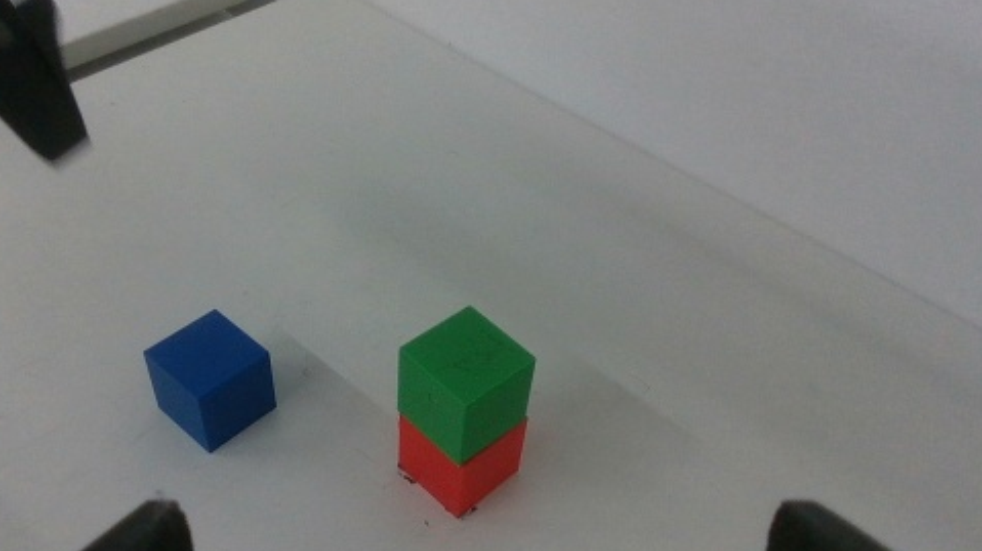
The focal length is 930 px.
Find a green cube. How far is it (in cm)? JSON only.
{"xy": [466, 367], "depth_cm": 45.8}
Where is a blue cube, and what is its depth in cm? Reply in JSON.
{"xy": [212, 373], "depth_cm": 51.2}
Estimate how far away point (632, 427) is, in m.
0.56
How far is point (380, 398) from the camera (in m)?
0.57
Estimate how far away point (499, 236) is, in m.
0.68
